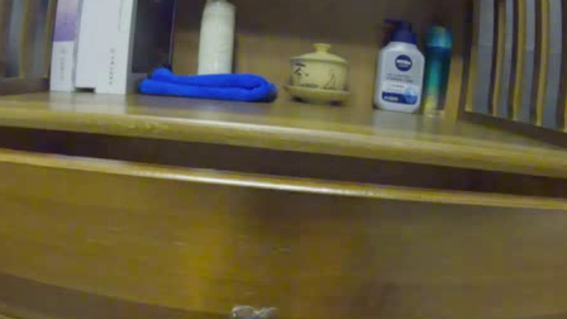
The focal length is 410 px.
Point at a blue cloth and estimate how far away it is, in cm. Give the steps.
Position in the image: (230, 86)
Opposite edges: (145, 80), (275, 89)
Apparent span = √((275 - 145)² + (89 - 80)²) = 130 px
Physical span ≈ 13.8 cm
Distance = focal length × physical span / apparent span = 410 × 13.8 / 130 = 43.5 cm
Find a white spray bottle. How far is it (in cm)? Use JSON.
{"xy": [219, 10], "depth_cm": 48.9}
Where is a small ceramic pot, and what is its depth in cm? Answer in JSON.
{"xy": [315, 67], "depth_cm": 46.4}
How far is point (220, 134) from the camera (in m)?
0.215
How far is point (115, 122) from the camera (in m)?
0.219
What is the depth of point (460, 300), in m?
0.135
